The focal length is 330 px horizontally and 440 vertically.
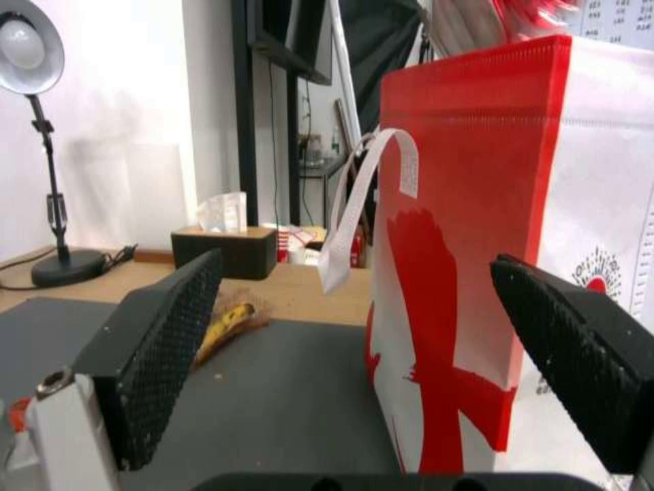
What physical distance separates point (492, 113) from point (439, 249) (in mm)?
71

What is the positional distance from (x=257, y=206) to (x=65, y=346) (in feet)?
1.875

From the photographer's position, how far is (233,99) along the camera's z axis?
100.7 cm

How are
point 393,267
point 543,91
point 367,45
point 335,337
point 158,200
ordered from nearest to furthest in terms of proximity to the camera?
point 543,91 → point 393,267 → point 335,337 → point 158,200 → point 367,45

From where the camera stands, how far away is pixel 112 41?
816mm

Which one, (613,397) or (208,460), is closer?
(613,397)

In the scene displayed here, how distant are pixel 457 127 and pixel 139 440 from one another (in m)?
0.180

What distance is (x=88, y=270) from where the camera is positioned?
0.766 meters

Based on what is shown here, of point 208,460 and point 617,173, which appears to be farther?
point 208,460

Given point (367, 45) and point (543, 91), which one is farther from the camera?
point (367, 45)

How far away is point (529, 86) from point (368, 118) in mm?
1164

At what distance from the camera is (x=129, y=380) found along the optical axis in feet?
0.238

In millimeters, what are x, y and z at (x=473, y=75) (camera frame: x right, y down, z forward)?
(75, -66, 170)

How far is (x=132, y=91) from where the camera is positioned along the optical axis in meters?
0.834

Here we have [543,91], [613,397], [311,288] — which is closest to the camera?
[613,397]

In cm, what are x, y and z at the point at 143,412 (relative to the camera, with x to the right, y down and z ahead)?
(-4.3, 2.9, 7.7)

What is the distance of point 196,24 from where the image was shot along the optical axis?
2.711 ft

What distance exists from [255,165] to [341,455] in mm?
746

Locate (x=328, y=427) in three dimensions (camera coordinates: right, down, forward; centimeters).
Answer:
(0.0, 16.2, 39.2)

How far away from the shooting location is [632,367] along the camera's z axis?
6.9 cm

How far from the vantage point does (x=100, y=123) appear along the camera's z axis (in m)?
0.869

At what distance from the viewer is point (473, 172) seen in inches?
6.84

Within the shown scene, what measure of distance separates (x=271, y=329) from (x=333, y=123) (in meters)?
2.302
